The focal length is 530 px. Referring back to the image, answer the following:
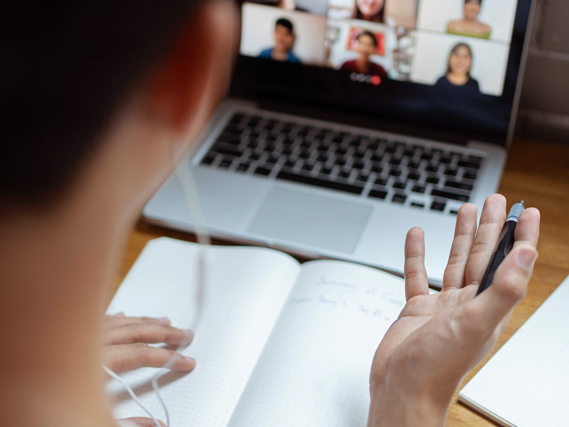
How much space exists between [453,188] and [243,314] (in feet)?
1.08

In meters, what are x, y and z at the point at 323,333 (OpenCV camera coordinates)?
(0.04, 0.12, 0.54)

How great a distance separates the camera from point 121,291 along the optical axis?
620 mm

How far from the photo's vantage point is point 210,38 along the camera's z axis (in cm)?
23

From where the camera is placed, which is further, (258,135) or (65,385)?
(258,135)

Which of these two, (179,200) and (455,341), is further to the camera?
(179,200)

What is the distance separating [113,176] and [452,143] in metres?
0.67

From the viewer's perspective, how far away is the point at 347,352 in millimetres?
523

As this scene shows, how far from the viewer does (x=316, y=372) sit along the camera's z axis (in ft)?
1.66

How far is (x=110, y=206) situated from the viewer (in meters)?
0.24

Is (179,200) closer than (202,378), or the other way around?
(202,378)

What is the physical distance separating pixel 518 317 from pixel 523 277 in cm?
26

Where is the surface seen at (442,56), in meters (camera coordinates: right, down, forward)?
(0.22, -0.22, 0.75)

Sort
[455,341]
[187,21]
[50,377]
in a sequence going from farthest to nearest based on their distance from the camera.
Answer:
[455,341] > [50,377] > [187,21]

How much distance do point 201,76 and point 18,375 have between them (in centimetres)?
16

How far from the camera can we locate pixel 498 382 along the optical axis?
19.4 inches

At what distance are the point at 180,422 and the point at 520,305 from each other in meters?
0.39

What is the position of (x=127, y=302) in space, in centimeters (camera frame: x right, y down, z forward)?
(-18, 10, 61)

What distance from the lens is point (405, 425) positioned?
0.41 m

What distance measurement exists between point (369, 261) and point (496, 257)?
0.19 metres

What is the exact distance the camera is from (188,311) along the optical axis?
0.60m

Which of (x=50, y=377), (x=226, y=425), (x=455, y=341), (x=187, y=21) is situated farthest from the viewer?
(x=226, y=425)

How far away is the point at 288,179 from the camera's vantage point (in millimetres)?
749
